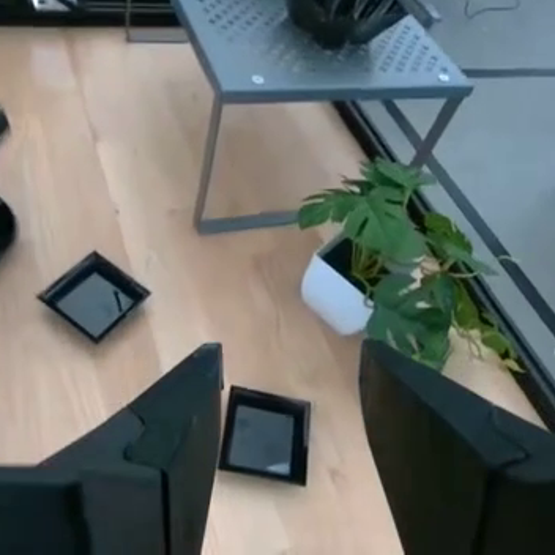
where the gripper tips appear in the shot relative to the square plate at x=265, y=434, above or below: above
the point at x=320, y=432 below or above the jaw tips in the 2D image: below
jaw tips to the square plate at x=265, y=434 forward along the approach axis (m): 0.210
